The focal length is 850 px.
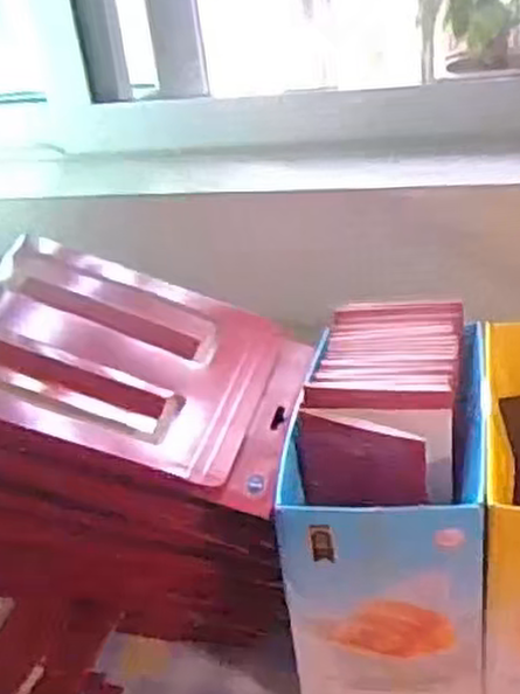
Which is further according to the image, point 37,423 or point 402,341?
point 402,341

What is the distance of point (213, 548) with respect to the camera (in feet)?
1.75

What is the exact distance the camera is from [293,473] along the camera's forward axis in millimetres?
491

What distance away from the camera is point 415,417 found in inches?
18.88

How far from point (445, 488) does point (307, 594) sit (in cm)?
10.0

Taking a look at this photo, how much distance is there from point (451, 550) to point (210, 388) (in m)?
0.20

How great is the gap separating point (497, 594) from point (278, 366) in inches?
8.73

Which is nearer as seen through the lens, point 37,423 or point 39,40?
point 37,423

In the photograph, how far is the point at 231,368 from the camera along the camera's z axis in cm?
57.9

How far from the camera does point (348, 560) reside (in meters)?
0.45

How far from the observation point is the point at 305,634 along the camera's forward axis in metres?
0.48

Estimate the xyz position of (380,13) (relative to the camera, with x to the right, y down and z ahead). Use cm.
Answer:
(14.6, -40.0, 106.6)

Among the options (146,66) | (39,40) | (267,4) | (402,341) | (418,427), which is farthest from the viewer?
(267,4)

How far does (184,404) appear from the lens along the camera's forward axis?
1.739 ft

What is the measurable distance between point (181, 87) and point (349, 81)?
9.93 inches

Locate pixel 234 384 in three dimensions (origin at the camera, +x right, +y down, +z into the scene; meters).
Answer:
(-0.017, 0.026, 0.565)

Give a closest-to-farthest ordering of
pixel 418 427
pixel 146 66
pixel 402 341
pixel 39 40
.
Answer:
pixel 418 427, pixel 402 341, pixel 39 40, pixel 146 66

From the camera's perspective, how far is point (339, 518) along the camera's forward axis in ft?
1.45

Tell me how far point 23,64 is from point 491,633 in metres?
0.66

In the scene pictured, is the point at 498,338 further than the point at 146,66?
No

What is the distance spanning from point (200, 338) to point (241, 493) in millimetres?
140

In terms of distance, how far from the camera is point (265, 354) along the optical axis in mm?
604

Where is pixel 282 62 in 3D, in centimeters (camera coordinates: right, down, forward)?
(2.8, -35.1, 109.4)
